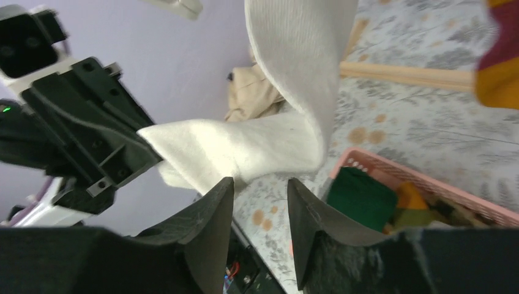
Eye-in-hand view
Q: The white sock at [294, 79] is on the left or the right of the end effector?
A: Right.
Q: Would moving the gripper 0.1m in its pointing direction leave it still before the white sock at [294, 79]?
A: No.
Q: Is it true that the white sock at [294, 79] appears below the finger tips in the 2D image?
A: No.
